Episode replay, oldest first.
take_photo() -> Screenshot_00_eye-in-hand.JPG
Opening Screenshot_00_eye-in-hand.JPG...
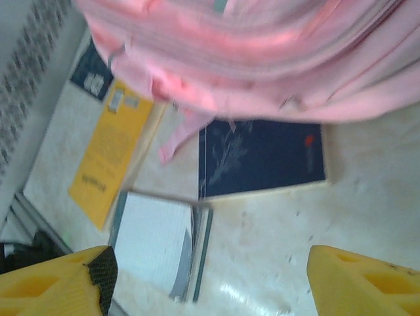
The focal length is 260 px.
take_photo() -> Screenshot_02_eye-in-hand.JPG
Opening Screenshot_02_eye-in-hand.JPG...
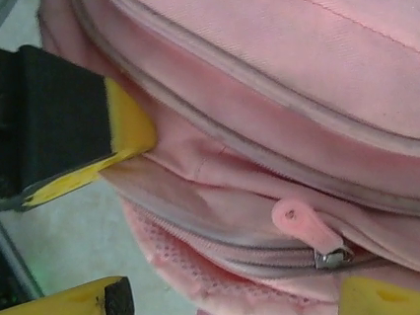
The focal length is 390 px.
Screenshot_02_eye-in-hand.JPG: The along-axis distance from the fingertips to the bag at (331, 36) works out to 7.2 cm.
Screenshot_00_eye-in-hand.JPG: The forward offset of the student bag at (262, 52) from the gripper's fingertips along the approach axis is 10.9 cm.
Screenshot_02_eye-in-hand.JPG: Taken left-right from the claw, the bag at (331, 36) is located 3.5 cm right.
